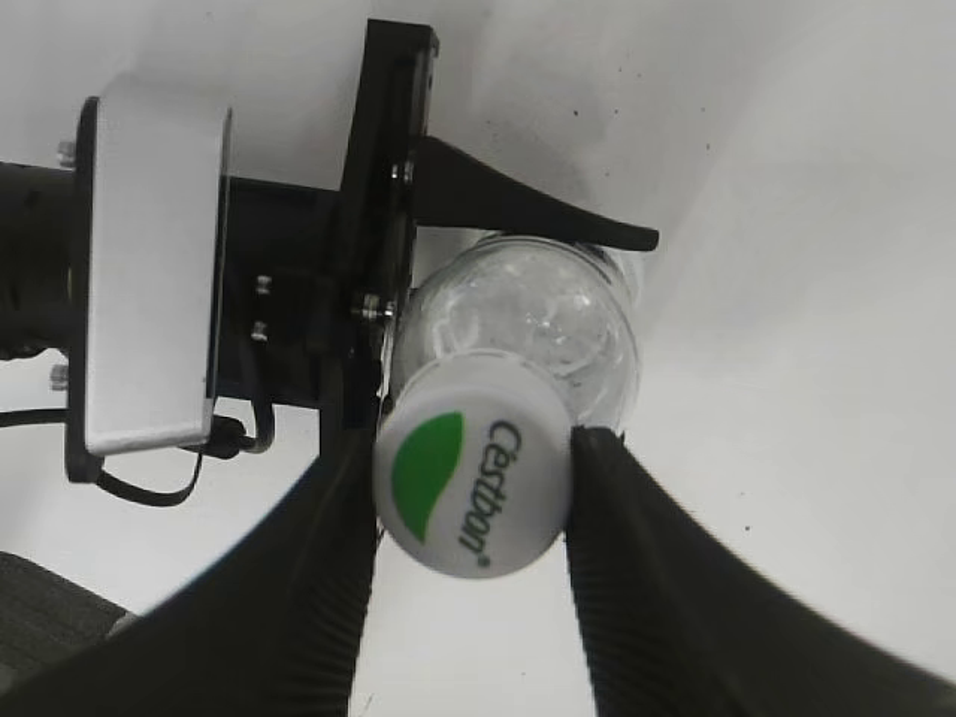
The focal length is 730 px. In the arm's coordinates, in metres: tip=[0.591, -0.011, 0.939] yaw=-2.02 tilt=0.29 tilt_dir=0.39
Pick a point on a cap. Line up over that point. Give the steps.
Cap: at (474, 484)
Spot straight below the gripper: (474, 484)
Error right in the picture ≈ 0.001 m
Error up in the picture ≈ 0.004 m
Picture right, in the arm's axes = (cos(yaw), sin(yaw)) = (cos(-2.02), sin(-2.02)) = (-0.434, -0.901)
Picture up, in the arm's axes = (-sin(yaw), cos(yaw)) = (0.901, -0.434)
Move = error right * picture right + error up * picture up = 0.001 * (-0.434, -0.901) + 0.004 * (0.901, -0.434) = (0.003, -0.003) m
Goal = tip + move = (0.591, -0.011) + (0.003, -0.003) = (0.594, -0.014) m
Length of the move = sqrt(0.003^2 + (-0.003)^2) = 0.004 m
Lined up before moving (within 0.02 m)? 0.004 < 0.02, so yes
